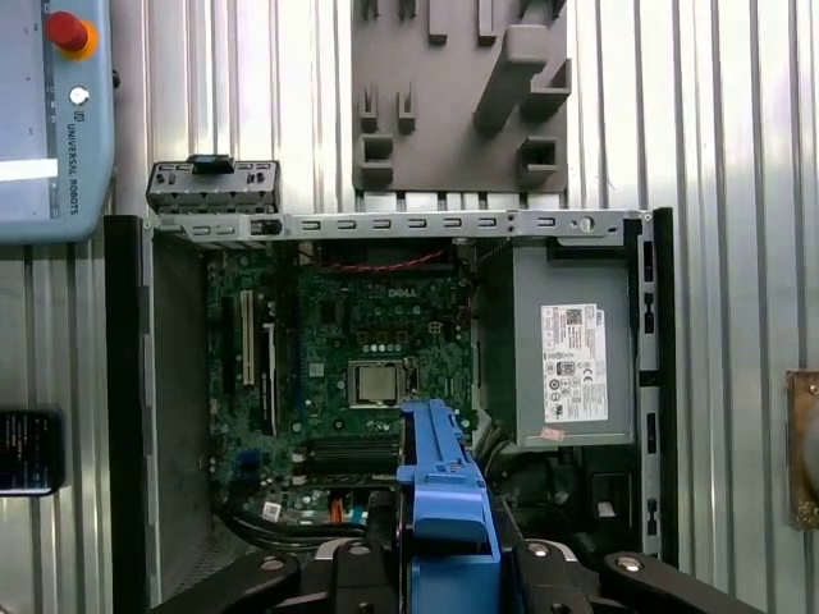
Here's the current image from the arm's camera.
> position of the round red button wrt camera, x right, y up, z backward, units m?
-0.288, 0.237, -0.420
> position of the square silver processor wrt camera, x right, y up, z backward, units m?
-0.030, -0.064, -0.463
